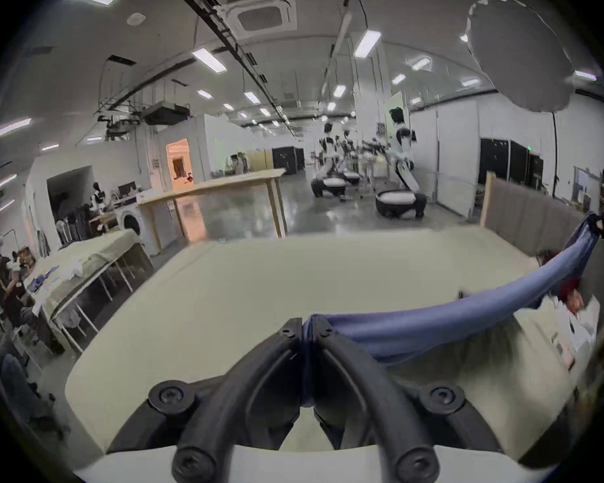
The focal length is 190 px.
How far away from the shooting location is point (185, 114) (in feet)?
15.949

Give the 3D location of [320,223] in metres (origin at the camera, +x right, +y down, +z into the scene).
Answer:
(0.251, -0.245, 2.513)

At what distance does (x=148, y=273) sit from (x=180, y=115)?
6.343 meters

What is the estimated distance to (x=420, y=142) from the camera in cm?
289.5

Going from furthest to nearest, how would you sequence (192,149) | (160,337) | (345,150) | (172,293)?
(192,149), (345,150), (172,293), (160,337)

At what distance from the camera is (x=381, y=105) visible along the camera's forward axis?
4329mm

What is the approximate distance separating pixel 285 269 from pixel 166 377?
0.562 meters

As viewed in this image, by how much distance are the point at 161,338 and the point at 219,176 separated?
6886mm

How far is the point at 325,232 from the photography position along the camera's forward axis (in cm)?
222.0

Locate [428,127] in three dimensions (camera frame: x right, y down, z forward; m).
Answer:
(2.319, -2.083, 2.508)

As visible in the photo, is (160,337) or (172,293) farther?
(172,293)

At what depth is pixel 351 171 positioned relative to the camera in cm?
489.7

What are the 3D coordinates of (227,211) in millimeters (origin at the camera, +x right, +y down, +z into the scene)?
(-1647, -652, 3915)

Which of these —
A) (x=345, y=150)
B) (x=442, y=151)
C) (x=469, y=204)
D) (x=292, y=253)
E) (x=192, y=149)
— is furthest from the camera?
(x=192, y=149)

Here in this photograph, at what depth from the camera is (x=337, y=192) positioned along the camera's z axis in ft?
11.782

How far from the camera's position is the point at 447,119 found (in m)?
1.952

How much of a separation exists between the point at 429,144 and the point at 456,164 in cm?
82.6

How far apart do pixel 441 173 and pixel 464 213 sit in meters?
0.873

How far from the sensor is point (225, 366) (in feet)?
1.196

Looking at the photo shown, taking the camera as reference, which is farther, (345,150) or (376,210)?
(345,150)

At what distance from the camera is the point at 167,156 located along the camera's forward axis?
562.7cm

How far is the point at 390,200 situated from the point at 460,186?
1.269 metres

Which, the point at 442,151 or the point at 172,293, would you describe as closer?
the point at 172,293
